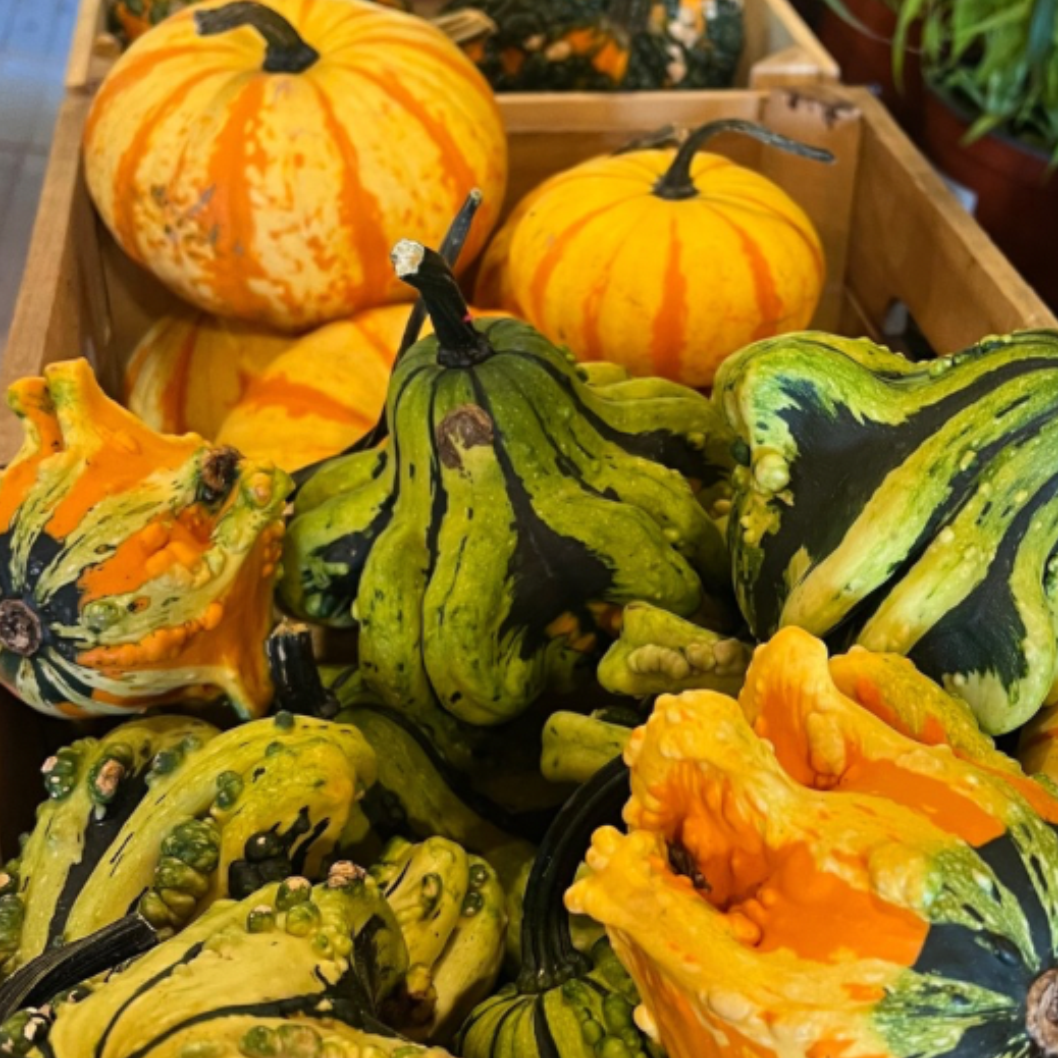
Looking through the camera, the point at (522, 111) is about 0.888m away.
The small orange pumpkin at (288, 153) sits 0.755m from the camera.
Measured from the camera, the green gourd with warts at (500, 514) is 0.598m away.
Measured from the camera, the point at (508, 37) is 0.981m away.
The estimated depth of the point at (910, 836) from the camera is 0.469m.
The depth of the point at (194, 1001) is 0.478m.
